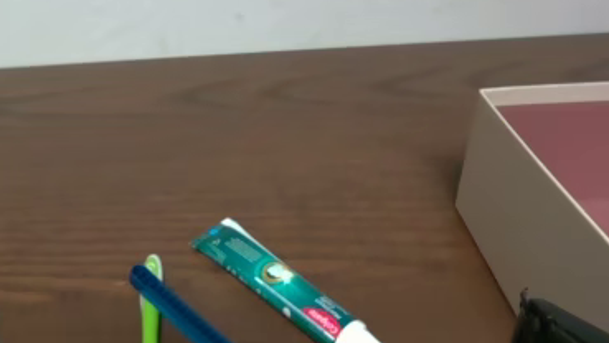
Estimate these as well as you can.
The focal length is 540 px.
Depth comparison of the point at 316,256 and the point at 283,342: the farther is the point at 316,256.
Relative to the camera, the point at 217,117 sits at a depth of 0.487 m.
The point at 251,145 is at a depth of 0.449 m.
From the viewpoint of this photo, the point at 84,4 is 0.543 m away.
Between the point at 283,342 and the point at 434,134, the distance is 0.248 m.
